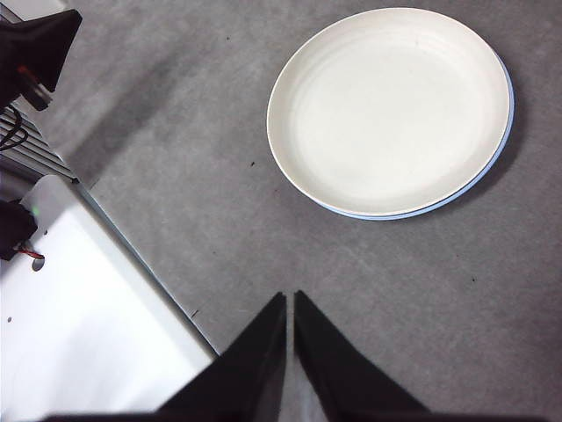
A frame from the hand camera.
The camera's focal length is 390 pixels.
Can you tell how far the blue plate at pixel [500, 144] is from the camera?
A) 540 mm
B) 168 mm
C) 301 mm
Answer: C)
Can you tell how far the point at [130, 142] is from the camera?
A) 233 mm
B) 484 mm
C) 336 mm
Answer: B)
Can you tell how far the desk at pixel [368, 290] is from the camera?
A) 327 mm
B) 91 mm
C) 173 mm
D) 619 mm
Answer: A)
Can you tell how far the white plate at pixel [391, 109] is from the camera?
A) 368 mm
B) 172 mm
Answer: A)
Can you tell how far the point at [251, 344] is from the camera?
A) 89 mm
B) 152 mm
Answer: A)
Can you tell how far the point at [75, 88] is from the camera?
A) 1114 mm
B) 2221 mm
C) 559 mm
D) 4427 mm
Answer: C)
